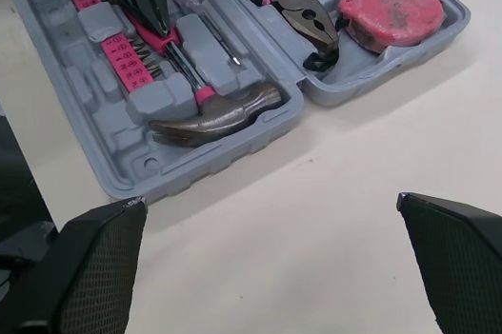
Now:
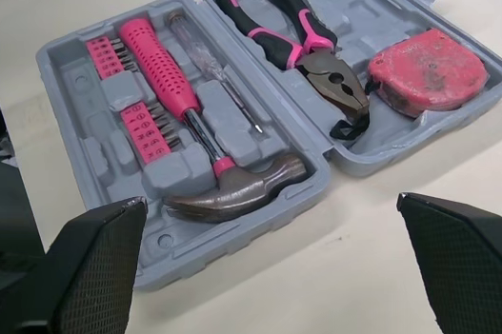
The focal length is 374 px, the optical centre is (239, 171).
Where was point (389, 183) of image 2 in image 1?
[355, 111]
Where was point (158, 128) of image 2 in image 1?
[140, 59]
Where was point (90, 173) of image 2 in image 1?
[75, 100]
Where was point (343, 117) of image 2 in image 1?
[315, 50]
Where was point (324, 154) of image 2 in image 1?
[297, 84]
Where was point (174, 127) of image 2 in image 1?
[155, 58]
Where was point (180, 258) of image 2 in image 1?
[168, 174]
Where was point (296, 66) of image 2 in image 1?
[272, 2]
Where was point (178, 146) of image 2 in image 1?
[160, 76]
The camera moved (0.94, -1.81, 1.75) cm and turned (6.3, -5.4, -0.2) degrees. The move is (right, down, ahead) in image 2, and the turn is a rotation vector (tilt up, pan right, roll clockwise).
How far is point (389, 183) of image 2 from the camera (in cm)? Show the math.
Same point in image 1: (355, 111)
Lens distortion: small
With the camera's turn undone = (355, 111) rotated by (-6.3, 5.4, 0.2) degrees = (393, 152)
Parallax in y = 152 − 183 = -31 px
Pixels from centre = 152 − 171 = -19 px
Depth = (focal length × move down − pixels from centre × move ahead) ÷ parallax = (374 × (-1.81) − (-19) × 1.75) ÷ (-31) = (-676.94 − (-33.25)) ÷ (-31) = -643.69 ÷ (-31) = 20.8 cm
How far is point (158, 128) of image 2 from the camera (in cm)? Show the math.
Same point in image 1: (140, 59)
Lens distortion: small
With the camera's turn undone = (140, 59) rotated by (-6.3, 5.4, 0.2) degrees = (179, 104)
Parallax in y = 104 − 128 = -24 px
Pixels from centre = 104 − 171 = -67 px
Depth = (focal length × move down − pixels from centre × move ahead) ÷ parallax = (374 × (-1.81) − (-67) × 1.75) ÷ (-24) = (-676.94 − (-117.25)) ÷ (-24) = -559.69 ÷ (-24) = 23.3 cm
